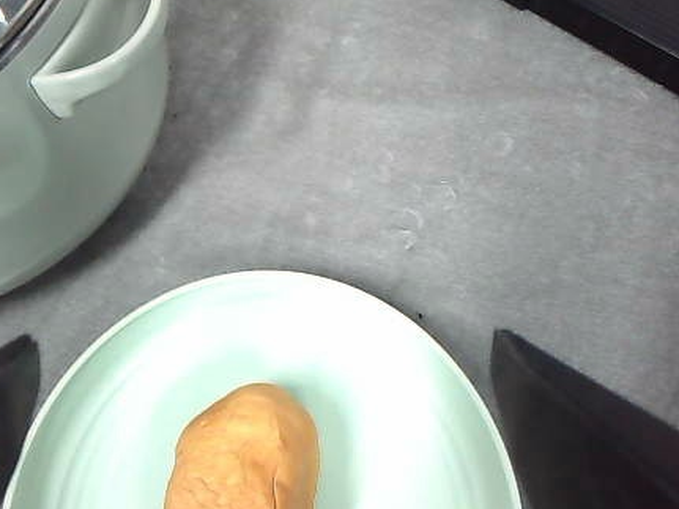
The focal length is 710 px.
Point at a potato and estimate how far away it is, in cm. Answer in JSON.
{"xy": [240, 501], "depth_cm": 23.9}
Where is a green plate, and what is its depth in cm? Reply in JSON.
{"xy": [418, 490], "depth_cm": 28.7}
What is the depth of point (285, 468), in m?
0.25
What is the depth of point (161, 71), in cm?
36.9
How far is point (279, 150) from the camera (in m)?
0.39
